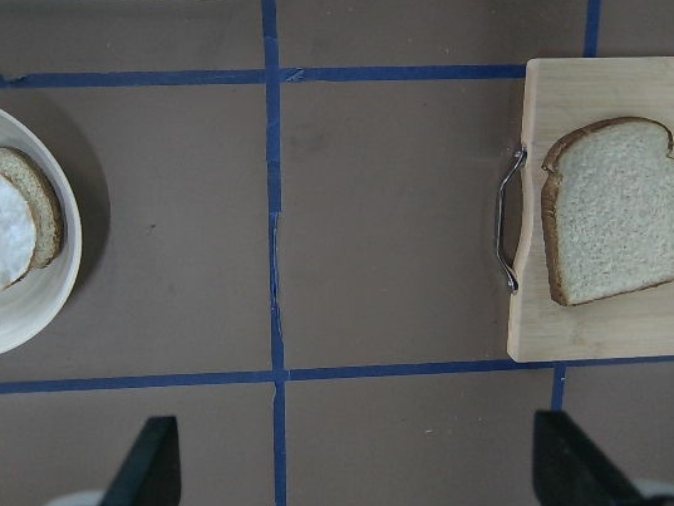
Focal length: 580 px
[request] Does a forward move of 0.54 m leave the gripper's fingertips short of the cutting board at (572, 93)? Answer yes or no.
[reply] No.
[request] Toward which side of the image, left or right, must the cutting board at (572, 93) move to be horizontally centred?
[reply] Left.
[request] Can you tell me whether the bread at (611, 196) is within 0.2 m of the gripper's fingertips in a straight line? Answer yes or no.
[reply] No.
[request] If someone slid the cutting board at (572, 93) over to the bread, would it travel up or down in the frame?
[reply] Down.
